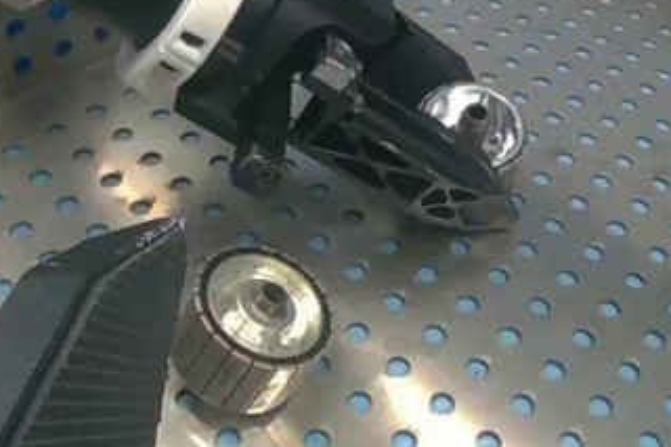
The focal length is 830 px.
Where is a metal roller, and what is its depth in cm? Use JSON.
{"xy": [254, 326], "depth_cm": 22.0}
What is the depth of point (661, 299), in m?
0.28
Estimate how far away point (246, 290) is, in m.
0.23
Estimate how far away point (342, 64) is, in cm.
22.7
